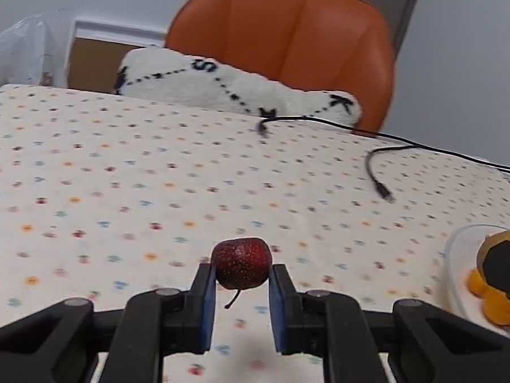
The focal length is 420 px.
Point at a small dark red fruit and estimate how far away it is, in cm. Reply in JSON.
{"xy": [242, 262], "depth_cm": 14.9}
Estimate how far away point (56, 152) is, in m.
0.338
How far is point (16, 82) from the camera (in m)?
1.308
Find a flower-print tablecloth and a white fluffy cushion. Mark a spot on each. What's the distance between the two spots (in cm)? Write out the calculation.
Flower-print tablecloth: pixel (91, 193), depth ≈ 30.6 cm
White fluffy cushion: pixel (232, 88), depth ≈ 77.1 cm
Gap in the image plane ≈ 19.7 cm
Depth gap = 77.1 - 30.6 = 46.5 cm
Total distance = √(gap in the image plane² + depth gap²) = √(19.7² + 46.5²) = 50.5 cm
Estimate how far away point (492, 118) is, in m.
1.152
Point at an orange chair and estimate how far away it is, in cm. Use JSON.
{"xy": [289, 35], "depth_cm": 85.8}
